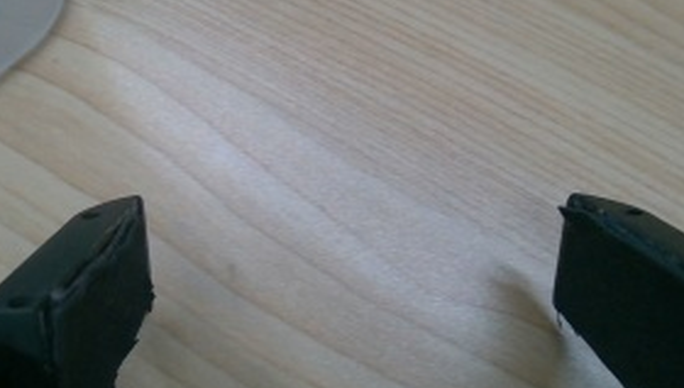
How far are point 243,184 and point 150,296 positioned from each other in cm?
3.1

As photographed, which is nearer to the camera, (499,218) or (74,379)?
(74,379)

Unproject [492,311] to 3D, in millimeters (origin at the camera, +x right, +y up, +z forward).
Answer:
(29, -23, 107)

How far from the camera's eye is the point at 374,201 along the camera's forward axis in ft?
0.385

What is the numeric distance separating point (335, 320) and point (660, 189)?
0.256ft

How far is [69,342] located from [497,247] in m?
0.084

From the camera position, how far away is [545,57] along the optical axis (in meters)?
0.138

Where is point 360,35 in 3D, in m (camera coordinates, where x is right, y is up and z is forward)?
(0.005, 0.042, 0.139)

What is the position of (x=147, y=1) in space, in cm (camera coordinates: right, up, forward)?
(-5.4, 5.4, 14.3)

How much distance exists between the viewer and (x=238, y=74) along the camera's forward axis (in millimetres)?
132

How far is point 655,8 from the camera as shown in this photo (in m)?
0.148

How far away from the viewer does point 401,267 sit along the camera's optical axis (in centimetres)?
11.1

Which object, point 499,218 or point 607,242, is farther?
point 499,218

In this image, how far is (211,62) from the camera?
0.134 meters

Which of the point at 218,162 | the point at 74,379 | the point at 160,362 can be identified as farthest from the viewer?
the point at 218,162

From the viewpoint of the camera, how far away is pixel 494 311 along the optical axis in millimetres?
107

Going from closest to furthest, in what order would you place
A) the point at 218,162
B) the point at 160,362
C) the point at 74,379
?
the point at 74,379 < the point at 160,362 < the point at 218,162

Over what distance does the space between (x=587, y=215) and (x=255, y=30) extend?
9.5 cm

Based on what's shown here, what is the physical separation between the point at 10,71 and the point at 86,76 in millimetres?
20

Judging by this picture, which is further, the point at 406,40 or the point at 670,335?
the point at 406,40

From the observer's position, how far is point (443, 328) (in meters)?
0.105

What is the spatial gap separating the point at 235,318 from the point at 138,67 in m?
0.071

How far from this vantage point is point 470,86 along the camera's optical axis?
0.436 ft
